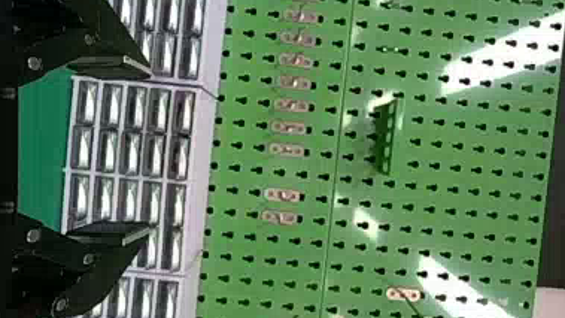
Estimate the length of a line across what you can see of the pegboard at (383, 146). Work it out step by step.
Real size ≈ 76.3 cm
Endpoints: (217, 131), (549, 162)
Apparent size = √((549 − 217)² + (162 − 131)²) = 333 px
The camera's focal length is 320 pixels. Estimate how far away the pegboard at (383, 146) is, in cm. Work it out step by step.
Distance from the camera = focal length × real size ÷ apparent size = 320 × 76.3 ÷ 333 = 73.3 cm
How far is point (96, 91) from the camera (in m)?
0.550
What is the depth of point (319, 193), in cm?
72.2
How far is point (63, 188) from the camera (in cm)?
55.7
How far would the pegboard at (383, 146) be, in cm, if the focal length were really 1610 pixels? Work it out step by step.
Distance from the camera = focal length × real size ÷ apparent size = 1610 × 76.3 ÷ 333 = 368.9 cm
